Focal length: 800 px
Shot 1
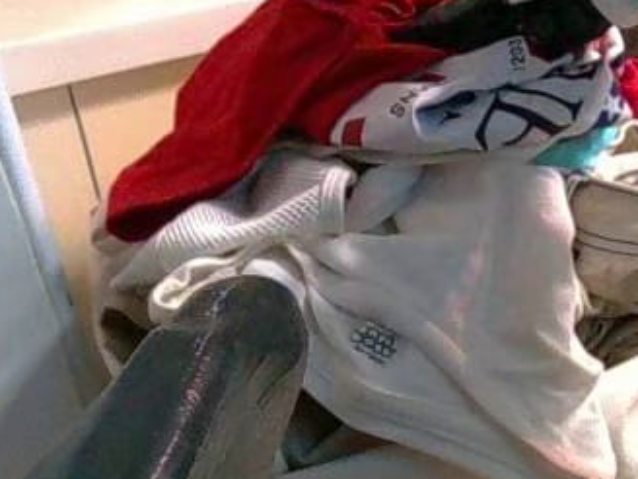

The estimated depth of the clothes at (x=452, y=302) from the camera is 27.3 centimetres.
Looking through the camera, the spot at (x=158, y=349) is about 7.8 centimetres away.
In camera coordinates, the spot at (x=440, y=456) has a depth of 27.8 centimetres.
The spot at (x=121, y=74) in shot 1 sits 59.6 centimetres from the camera.
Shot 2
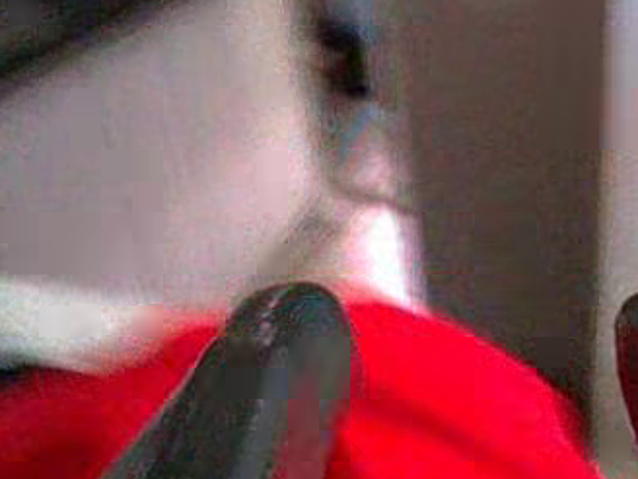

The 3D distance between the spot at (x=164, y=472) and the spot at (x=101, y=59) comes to 89.8 centimetres.
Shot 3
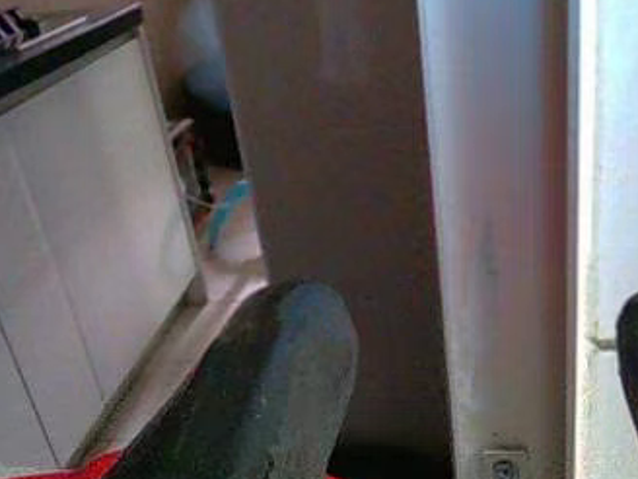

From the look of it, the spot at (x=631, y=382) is 9.6 centimetres from the camera.
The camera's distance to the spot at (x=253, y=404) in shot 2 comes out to 7.1 centimetres.
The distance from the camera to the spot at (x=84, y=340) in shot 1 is 36.5 centimetres.
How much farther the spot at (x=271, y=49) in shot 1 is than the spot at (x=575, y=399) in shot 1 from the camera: 8.7 centimetres.
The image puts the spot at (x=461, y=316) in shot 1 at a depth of 27.1 centimetres.
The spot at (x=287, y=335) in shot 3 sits 8.4 centimetres from the camera.
